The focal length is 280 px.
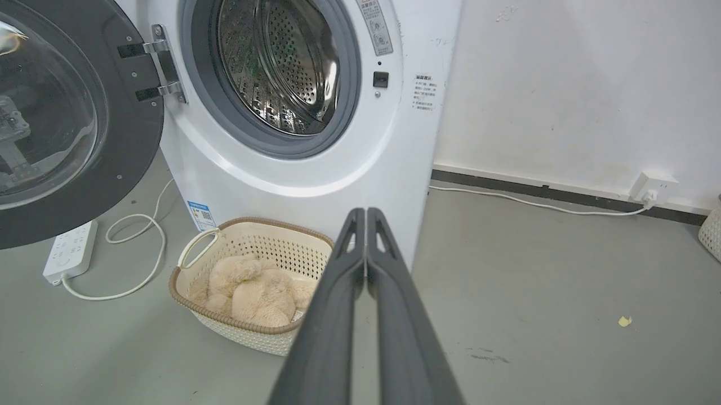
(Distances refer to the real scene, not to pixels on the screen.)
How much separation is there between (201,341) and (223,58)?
0.590m

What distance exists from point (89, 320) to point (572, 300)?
113.9cm

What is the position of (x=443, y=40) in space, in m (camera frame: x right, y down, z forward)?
(0.105, -0.199, 0.344)

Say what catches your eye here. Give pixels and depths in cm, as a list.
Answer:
- door [62,117]: 41.8 cm

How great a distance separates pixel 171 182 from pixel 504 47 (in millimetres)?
1234

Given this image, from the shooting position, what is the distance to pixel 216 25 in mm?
508

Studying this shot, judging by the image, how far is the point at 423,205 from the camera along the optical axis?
49.8 cm

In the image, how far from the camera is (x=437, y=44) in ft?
1.141

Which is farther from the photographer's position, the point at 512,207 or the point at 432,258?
the point at 512,207

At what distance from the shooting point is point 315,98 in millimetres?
851

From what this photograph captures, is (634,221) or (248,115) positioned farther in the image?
(634,221)

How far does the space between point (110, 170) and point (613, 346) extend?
3.509ft

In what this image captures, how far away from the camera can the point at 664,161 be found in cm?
79.5

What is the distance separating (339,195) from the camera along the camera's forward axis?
542 millimetres

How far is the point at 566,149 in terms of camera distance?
0.870m

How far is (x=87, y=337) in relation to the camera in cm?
57.3

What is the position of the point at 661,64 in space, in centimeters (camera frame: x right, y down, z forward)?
(78.9, -35.1, 67.4)

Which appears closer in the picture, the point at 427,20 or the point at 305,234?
the point at 427,20
